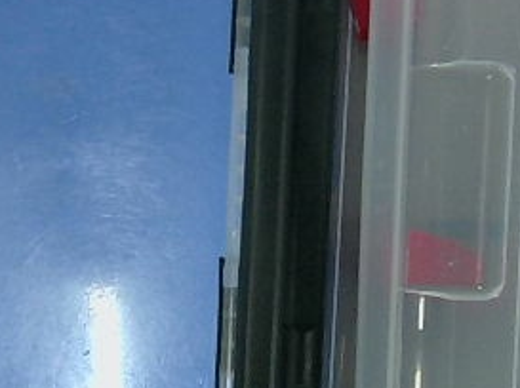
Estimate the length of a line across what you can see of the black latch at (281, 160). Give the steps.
Actual size ≈ 3.2 cm
Opposite edges: (245, 159), (332, 163)
Size in the image = sqrt((332 - 245)^2 + (163 - 159)^2) = 87 px
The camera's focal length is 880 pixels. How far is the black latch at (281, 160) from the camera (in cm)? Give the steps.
Depth = focal length * actual size / size in the image = 880 * 3.2 / 87 = 32.4 cm
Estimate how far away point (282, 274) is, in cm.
31.9
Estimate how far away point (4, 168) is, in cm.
48.9
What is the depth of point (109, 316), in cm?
49.3
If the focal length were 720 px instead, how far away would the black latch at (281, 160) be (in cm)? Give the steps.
Depth = focal length * actual size / size in the image = 720 * 3.2 / 87 = 26.5 cm
